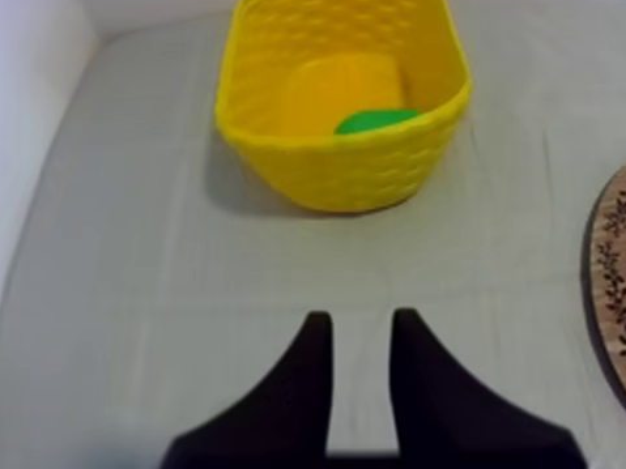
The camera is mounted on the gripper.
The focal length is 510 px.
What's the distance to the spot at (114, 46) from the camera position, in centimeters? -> 63.7cm
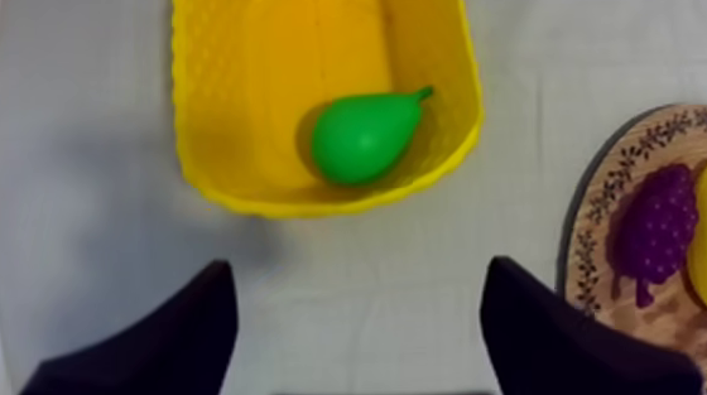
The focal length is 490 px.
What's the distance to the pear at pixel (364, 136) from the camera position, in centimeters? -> 33.7cm
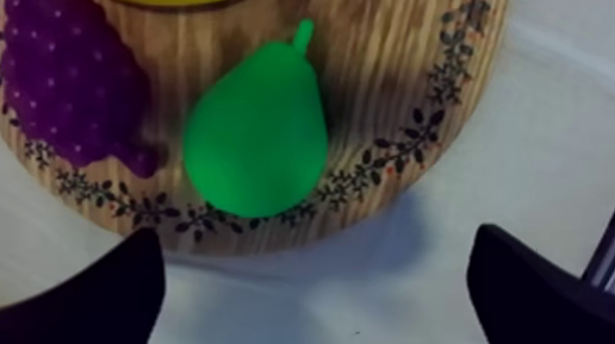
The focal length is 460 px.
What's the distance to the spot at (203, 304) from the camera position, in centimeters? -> 29.7cm
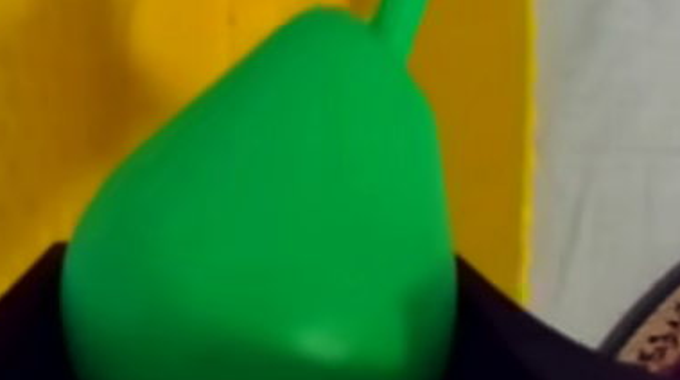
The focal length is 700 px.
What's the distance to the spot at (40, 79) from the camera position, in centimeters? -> 24.2cm
